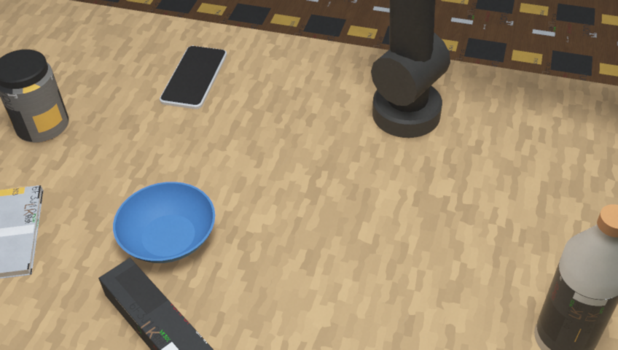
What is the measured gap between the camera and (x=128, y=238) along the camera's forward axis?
967mm

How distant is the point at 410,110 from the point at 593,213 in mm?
286

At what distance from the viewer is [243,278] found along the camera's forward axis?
0.938 meters

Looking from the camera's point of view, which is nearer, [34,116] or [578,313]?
[578,313]

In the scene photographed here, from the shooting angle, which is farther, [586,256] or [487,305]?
[487,305]

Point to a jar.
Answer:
(31, 96)

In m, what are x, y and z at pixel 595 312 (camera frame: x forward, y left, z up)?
(0.769, -0.294, -0.141)

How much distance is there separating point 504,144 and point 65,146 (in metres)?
0.642

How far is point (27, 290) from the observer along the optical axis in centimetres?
93.5

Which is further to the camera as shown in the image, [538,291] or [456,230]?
[456,230]

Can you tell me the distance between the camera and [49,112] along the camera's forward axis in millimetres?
1081

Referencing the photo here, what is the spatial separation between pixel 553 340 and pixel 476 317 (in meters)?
0.095

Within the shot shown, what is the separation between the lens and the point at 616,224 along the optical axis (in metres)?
0.704

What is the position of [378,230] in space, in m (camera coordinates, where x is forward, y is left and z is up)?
(0.985, -0.091, -0.073)

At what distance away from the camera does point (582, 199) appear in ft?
3.322

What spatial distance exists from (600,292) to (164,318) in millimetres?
470

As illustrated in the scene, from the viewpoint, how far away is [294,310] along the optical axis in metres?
0.905

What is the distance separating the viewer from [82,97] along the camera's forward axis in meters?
1.181
